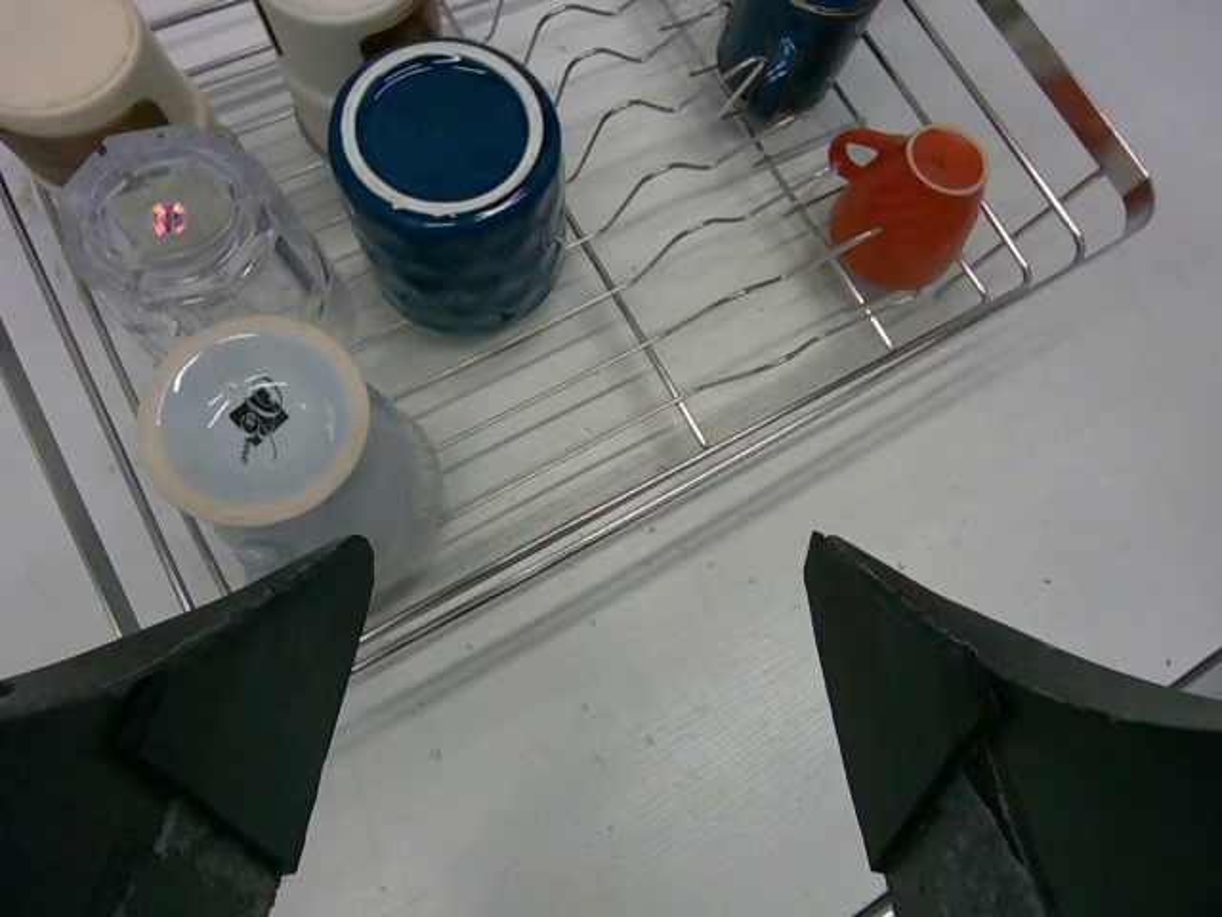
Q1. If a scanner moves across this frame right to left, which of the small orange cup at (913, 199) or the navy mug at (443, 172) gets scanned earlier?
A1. The small orange cup.

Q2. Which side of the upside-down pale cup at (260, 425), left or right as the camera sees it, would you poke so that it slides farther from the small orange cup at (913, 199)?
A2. Right.

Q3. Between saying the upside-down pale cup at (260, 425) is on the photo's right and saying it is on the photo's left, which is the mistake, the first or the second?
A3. The first.

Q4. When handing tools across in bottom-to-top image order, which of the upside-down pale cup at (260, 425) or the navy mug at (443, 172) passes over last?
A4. The navy mug.

